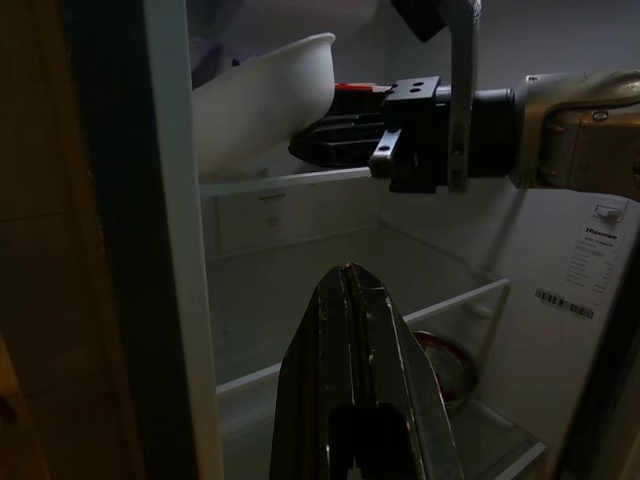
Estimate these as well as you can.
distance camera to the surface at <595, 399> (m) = 0.491
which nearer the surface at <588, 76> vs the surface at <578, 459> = surface at <588, 76>
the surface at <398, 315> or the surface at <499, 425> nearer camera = surface at <398, 315>
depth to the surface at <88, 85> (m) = 0.141
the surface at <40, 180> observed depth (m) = 0.159
